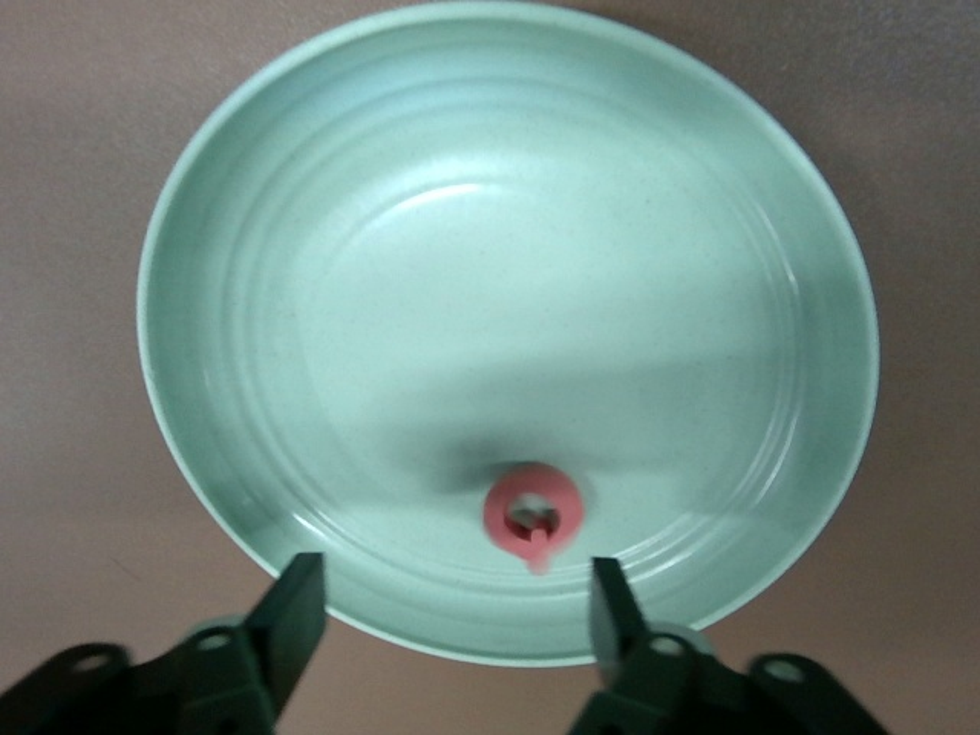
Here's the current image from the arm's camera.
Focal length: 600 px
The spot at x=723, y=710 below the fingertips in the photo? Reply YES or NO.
YES.
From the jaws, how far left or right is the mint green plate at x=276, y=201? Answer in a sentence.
I need to move sideways to line up with the mint green plate, and the move is 0.049 m left.
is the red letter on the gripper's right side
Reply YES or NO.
YES.
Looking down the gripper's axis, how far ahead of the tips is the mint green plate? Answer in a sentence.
Moving straight along its axis, the tool tip reaches the level of the mint green plate after 0.006 m.
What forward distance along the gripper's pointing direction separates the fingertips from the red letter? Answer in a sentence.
Moving straight along its axis, the tool tip reaches the level of the red letter after 0.037 m.
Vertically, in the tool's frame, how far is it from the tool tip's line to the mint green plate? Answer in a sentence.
The end-effector-frame vertical offset from the gripper line to the mint green plate comes out to 0.109 m up.
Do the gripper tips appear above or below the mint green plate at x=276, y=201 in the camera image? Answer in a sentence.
The gripper tips appear below the mint green plate at x=276, y=201 in the camera image.
